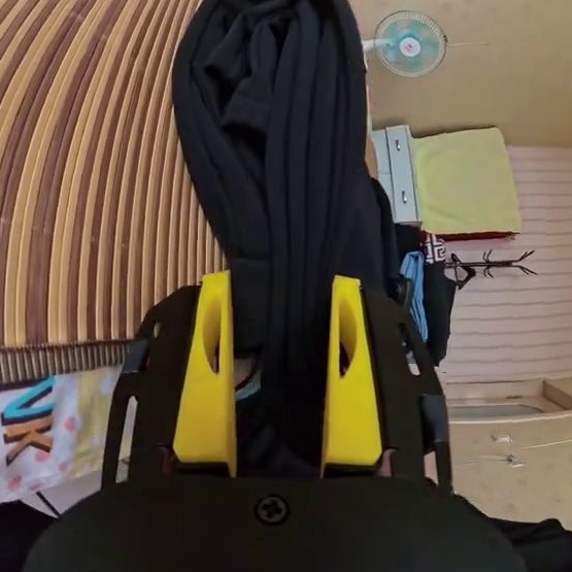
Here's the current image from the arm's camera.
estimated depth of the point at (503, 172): 196cm
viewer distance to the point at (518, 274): 214cm
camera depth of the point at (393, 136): 218cm
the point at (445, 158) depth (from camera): 216cm
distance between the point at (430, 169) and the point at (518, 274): 126cm
